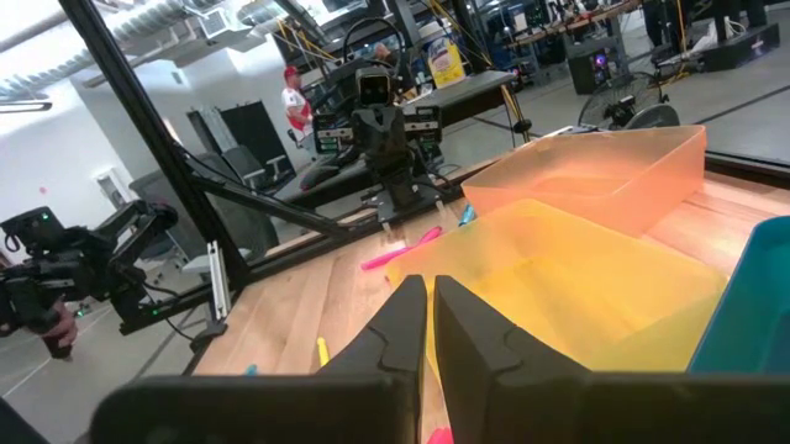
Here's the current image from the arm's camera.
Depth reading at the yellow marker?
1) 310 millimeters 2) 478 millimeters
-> 2
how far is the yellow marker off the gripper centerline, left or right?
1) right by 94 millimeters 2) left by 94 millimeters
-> 2
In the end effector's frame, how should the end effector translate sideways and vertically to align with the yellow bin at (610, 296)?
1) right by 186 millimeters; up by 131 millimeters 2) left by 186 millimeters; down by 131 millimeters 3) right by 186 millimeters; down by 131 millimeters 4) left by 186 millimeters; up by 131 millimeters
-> 3
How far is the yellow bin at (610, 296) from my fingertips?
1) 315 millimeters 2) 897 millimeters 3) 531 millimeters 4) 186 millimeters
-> 1
